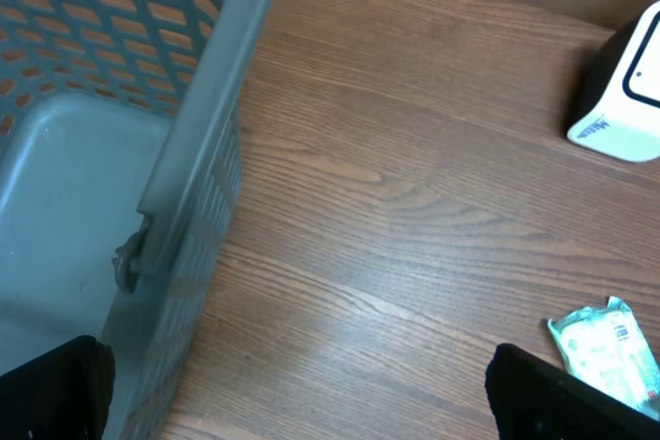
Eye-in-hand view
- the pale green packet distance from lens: 37cm
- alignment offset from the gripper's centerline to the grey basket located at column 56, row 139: 24cm left / 3cm down
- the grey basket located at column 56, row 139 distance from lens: 40cm
